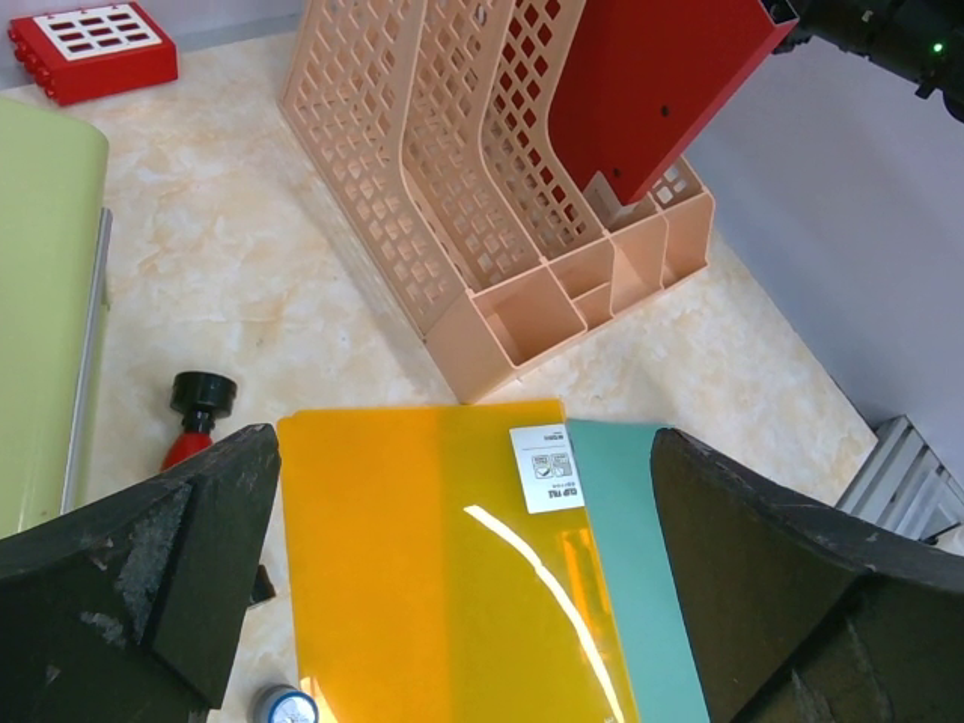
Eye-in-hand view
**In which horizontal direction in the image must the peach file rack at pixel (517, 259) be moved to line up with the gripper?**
left

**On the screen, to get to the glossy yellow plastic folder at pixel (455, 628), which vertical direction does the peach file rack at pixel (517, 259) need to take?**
down

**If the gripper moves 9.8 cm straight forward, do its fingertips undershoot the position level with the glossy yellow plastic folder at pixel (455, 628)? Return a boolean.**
false

